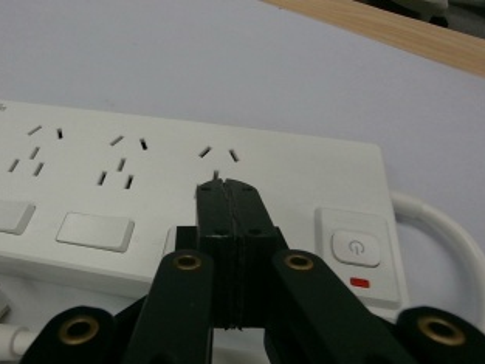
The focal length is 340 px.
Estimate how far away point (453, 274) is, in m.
0.148
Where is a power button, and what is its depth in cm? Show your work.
Location: (355, 247)
Endpoints: (332, 248), (378, 248)
Size in the image = 378 - 332 = 46 px
True size ~ 1.8 cm
Distance from the camera = focal length * true size / size in the image = 340 * 1.8 / 46 = 13.3 cm
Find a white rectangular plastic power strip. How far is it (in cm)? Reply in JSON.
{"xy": [50, 197], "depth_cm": 14.6}
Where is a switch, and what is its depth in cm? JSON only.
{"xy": [2, 216], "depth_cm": 14.0}
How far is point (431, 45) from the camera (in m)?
0.285
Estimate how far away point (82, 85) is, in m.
0.228
